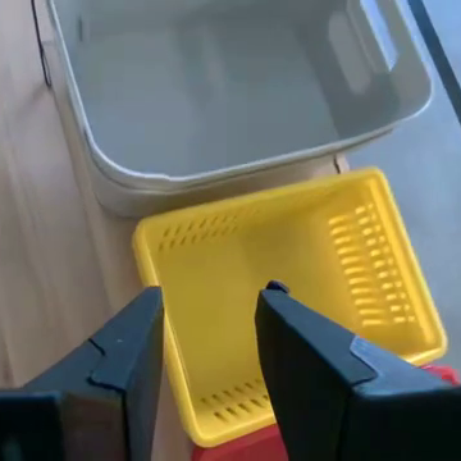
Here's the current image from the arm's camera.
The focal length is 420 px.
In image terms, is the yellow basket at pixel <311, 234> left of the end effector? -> no
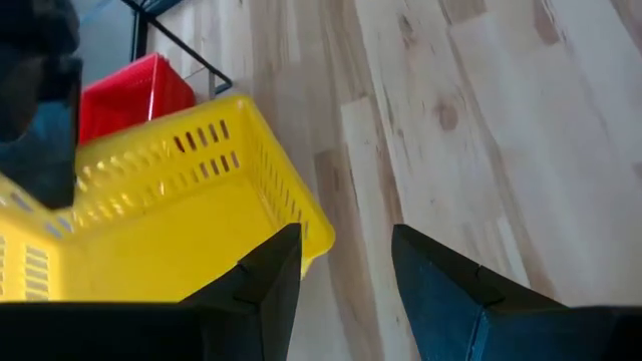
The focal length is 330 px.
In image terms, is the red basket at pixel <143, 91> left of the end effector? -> yes
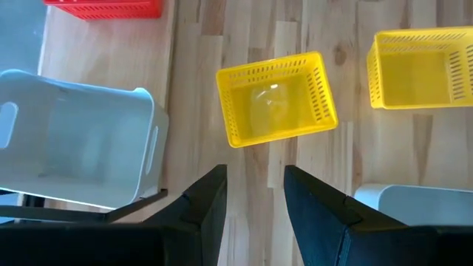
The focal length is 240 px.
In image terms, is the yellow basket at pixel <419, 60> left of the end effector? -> no
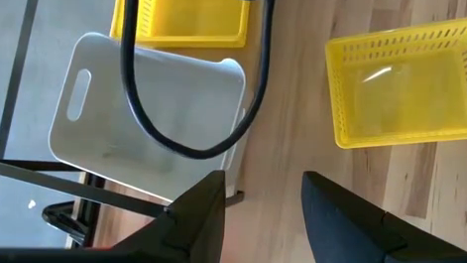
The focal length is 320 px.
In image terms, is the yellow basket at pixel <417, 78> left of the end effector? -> no
